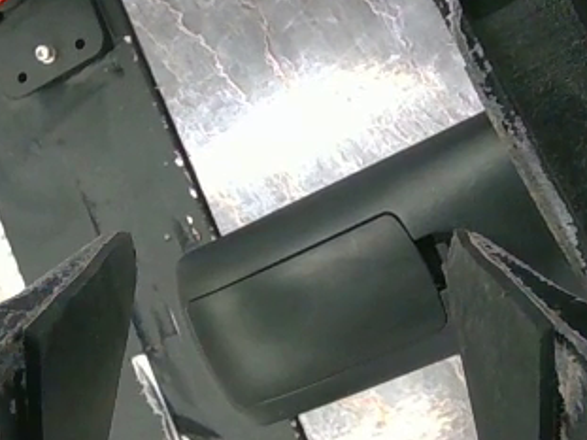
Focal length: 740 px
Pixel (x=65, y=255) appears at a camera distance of forty-one centimetres.
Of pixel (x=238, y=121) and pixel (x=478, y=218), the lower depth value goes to pixel (x=478, y=218).
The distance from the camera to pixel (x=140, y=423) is forty centimetres.
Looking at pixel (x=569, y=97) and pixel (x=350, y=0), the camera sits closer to pixel (x=569, y=97).
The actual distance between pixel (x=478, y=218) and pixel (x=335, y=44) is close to twenty-three centimetres.
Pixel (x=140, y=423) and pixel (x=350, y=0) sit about twenty-five centimetres from each other.
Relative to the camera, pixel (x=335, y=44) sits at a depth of thirty-seven centimetres.
